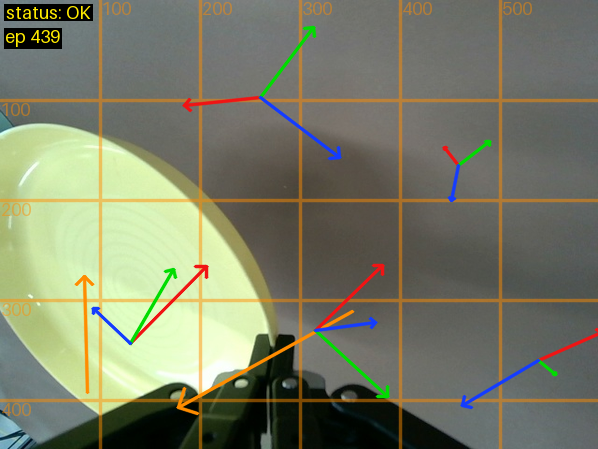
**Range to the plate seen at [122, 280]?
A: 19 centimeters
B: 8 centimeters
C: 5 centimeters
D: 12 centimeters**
A

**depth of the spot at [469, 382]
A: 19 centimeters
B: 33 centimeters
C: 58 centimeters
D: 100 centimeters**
B

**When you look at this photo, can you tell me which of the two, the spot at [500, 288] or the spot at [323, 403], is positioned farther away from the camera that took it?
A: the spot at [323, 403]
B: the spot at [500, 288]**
B

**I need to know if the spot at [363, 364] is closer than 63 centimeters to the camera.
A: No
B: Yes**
B

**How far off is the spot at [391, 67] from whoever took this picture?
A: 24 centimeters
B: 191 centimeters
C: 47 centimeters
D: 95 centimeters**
A

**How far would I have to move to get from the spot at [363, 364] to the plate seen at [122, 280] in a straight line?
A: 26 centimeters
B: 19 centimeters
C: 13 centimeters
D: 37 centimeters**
A

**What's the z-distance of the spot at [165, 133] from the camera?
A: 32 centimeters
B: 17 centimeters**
A

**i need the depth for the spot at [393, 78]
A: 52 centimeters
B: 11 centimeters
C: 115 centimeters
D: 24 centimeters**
D

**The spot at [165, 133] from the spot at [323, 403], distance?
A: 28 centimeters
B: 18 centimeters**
A

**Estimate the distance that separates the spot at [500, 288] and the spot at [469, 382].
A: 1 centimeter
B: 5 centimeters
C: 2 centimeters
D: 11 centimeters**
D

